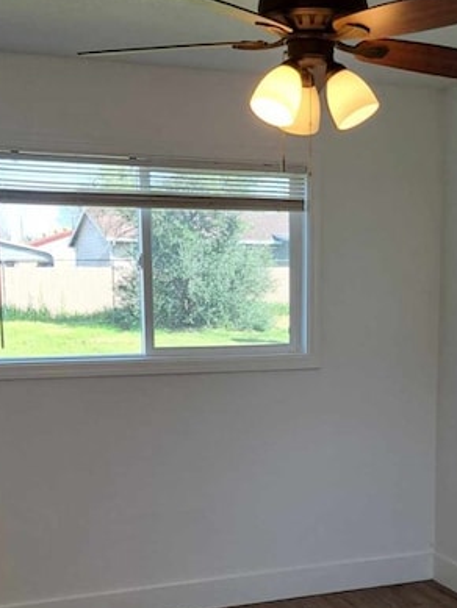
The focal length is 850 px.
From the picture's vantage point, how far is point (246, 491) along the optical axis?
3.90m

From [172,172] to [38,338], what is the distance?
3.01 feet

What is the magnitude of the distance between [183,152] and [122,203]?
1.16 feet

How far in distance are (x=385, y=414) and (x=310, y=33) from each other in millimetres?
2388

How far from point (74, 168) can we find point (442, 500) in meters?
2.34

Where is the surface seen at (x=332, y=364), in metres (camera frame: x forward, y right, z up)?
(4.04, 0.50, -0.29)

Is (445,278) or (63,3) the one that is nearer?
(63,3)

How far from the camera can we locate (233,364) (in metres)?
3.88

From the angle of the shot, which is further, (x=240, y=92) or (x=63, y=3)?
(x=240, y=92)

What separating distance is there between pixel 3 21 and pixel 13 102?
0.48 meters

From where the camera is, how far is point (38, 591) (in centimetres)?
360

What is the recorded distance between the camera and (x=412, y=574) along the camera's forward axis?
4.15m

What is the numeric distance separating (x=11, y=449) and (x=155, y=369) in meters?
0.69

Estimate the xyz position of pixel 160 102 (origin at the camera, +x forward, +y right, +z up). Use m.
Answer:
(3.79, -0.28, 0.84)

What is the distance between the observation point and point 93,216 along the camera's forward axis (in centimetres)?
373

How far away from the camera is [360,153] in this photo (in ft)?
13.3

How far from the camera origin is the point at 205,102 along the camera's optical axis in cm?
385

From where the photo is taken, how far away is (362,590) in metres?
4.03

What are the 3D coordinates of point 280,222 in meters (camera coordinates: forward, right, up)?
(4.01, 0.25, 0.37)

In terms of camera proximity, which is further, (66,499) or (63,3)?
(66,499)

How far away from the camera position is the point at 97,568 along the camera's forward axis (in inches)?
145
